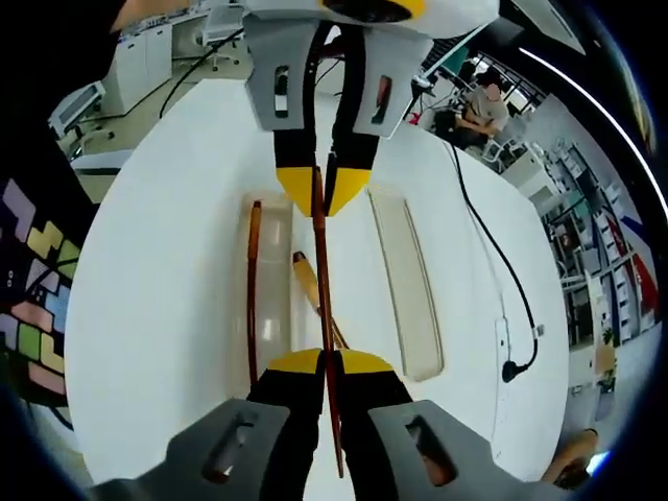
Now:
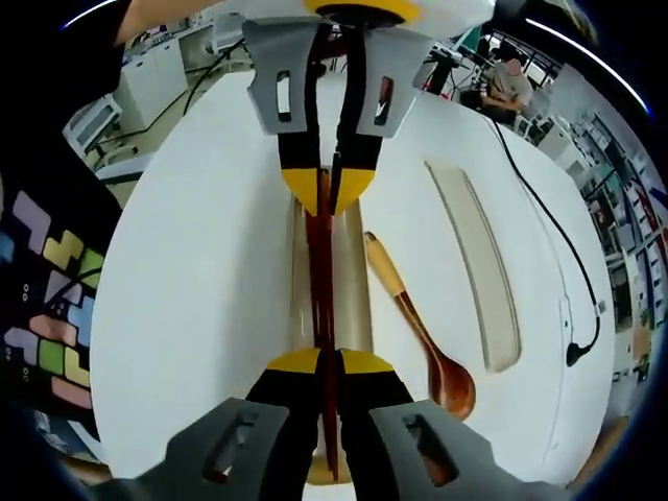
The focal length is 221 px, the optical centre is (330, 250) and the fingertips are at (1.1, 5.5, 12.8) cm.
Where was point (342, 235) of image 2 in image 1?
[278, 251]
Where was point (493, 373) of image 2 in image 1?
[411, 382]
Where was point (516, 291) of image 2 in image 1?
[441, 312]
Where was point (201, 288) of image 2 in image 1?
[167, 289]
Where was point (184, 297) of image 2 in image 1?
[153, 296]
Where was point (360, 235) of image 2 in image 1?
[289, 254]
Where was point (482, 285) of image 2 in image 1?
[404, 305]
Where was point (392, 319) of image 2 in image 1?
[313, 328]
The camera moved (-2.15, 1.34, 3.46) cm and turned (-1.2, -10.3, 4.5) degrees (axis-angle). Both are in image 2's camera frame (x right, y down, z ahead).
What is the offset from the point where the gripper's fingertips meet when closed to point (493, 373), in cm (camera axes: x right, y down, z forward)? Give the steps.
In image 1: (411, 382)
Lens distortion: too large to triangulate
Depth ≈ 13.8 cm
Right of the camera ≈ 14.9 cm
Down from the camera ≈ 11.3 cm
From the fingertips = (right, down, depth) − fingertips = (14.9, 11.3, 13.8) − (1.1, 5.5, 12.8) = (13.8, 5.8, 1.0) cm
Is that point where the fingertips would close? no
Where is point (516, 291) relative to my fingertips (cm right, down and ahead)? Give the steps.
In image 1: (441, 312)
Lens distortion: too large to triangulate
Depth ≈ 17.5 cm
Right of the camera ≈ 20.3 cm
Down from the camera ≈ 4.6 cm
From the fingertips = (right, down, depth) − fingertips = (20.3, 4.6, 17.5) − (1.1, 5.5, 12.8) = (19.2, -0.9, 4.7) cm
Is that point where the fingertips would close? no
